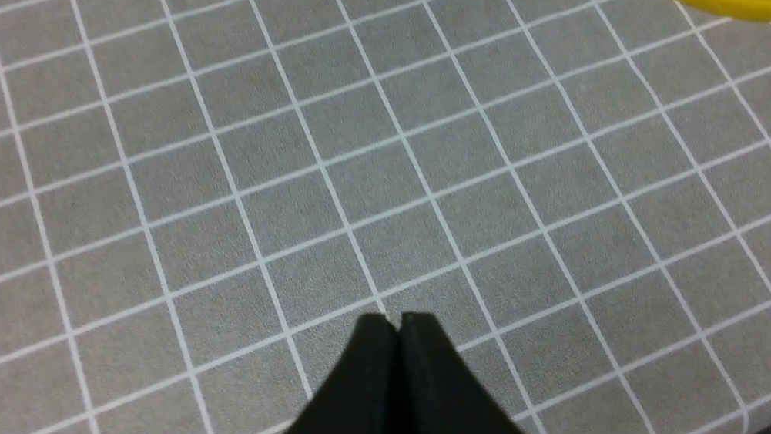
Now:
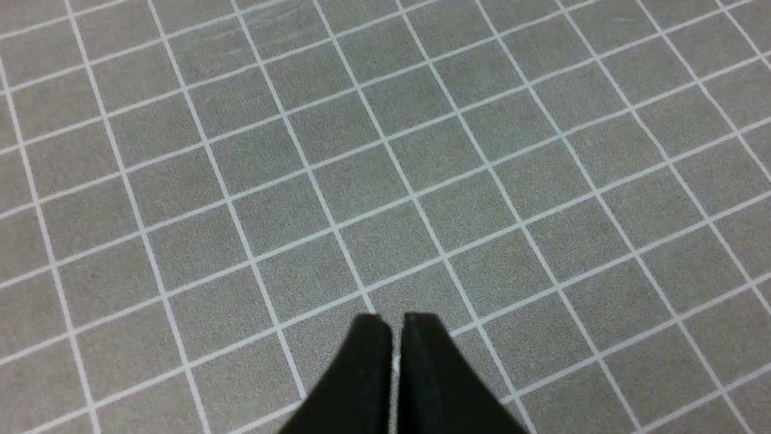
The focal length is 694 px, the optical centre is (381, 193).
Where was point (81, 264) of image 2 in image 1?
[60, 193]
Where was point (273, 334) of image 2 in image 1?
[256, 267]
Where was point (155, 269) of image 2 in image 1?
[136, 200]
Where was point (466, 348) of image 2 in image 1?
[450, 287]
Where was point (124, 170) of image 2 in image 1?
[106, 100]
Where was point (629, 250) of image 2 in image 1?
[616, 196]
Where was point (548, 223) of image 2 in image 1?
[537, 167]
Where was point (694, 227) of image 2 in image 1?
[682, 175]
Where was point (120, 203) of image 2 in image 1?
[101, 132]
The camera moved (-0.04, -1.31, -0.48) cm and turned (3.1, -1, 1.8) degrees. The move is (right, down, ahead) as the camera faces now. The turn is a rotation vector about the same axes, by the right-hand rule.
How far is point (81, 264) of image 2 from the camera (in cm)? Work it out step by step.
In image 1: (60, 193)
Lens distortion: small
Without the rotation = (60, 193) rotated by (-3.1, 1, -1.8) degrees = (75, 240)
Shift in y = 240 - 264 = -24 px
Pixels from centre = 240 - 193 = 47 px
Depth = (focal length * move down - pixels from centre * move ahead) / shift = (694 * (-1.31) - 47 * (-0.48)) / (-24) = (-909.14 - (-22.56)) / (-24) = -886.58 / (-24) = 36.9 cm
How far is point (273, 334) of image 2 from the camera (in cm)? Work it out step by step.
In image 1: (256, 267)
Lens distortion: small
Without the rotation = (256, 267) rotated by (-3.1, 1, -1.8) degrees = (271, 309)
Shift in y = 309 - 334 = -25 px
Pixels from centre = 309 - 193 = 116 px
Depth = (focal length * move down - pixels from centre * move ahead) / shift = (694 * (-1.31) - 116 * (-0.48)) / (-25) = (-909.14 - (-55.68)) / (-25) = -853.46 / (-25) = 34.1 cm
